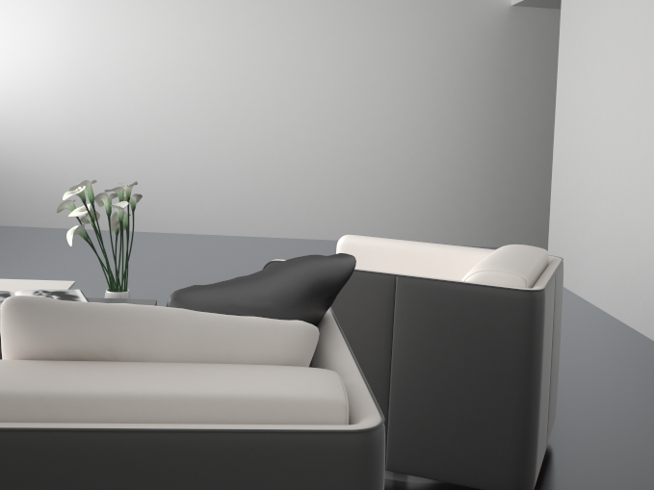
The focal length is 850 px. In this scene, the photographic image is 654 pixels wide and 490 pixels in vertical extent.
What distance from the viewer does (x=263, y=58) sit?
757cm

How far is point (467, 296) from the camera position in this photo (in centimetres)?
262

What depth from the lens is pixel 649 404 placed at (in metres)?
3.71

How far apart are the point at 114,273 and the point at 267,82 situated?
258cm

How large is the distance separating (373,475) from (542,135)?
6870mm

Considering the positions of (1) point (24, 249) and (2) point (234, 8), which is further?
(2) point (234, 8)

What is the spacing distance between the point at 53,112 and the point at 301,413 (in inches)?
264

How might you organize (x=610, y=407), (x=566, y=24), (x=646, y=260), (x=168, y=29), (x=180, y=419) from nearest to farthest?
(x=180, y=419), (x=610, y=407), (x=646, y=260), (x=566, y=24), (x=168, y=29)

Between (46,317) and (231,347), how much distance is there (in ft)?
1.05

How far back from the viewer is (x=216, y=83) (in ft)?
24.9

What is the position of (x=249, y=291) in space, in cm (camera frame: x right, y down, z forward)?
(-16, 9, 180)

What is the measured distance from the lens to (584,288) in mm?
5824

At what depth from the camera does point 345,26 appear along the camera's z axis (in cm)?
757

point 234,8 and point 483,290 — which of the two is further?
point 234,8

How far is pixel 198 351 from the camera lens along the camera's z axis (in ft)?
5.11

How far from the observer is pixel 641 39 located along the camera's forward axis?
488cm

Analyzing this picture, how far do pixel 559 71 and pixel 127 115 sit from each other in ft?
12.4

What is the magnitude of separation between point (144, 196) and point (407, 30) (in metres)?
2.83

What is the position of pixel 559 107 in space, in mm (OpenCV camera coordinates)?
(1764, -1035, 6322)

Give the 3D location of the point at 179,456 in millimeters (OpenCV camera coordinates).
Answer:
(-220, 312, 1349)

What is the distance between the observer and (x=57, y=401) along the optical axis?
1373 mm

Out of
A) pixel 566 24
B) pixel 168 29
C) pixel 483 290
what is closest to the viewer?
pixel 483 290

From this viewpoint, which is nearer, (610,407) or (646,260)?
(610,407)
